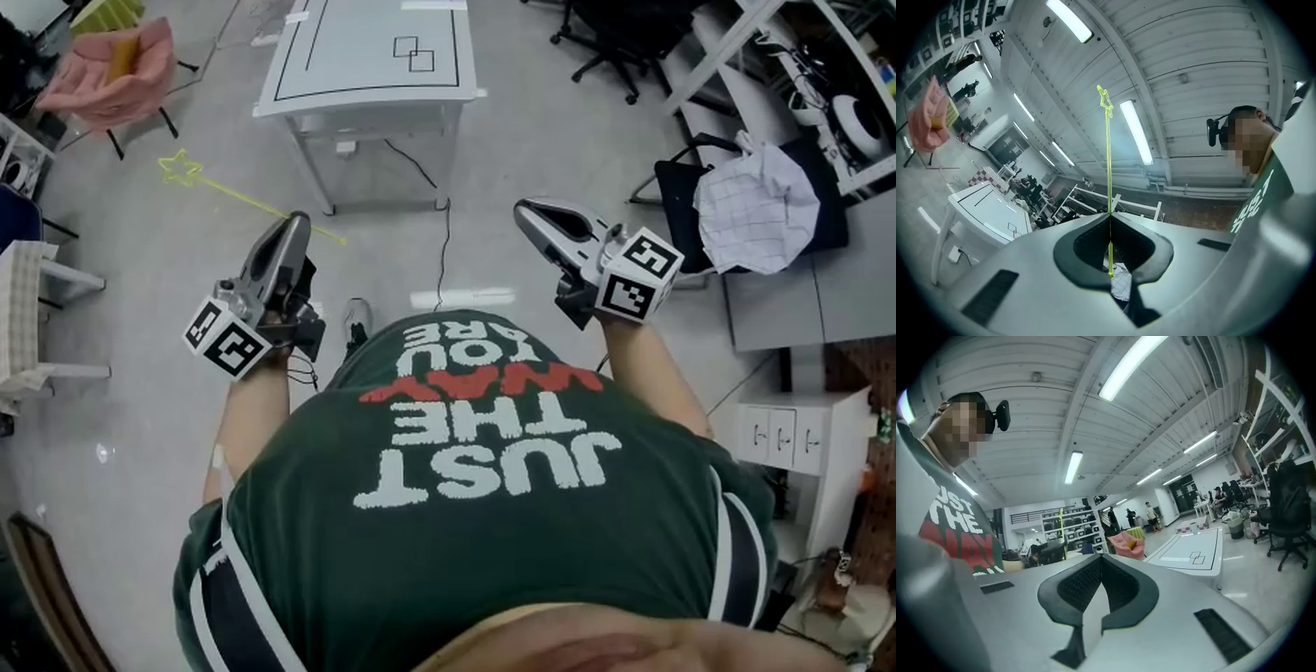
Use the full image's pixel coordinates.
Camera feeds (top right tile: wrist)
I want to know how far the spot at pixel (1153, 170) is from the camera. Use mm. Its depth is about 2439 millimetres.
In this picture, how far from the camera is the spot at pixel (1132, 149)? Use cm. About 230.3 centimetres from the camera.
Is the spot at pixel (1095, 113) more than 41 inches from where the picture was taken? yes
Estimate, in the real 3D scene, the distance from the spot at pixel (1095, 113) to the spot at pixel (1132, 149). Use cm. Somewhere around 118.7 centimetres.
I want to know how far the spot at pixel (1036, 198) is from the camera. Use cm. Roughly 398.9 centimetres from the viewpoint.
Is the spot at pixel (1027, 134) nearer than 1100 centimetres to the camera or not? yes
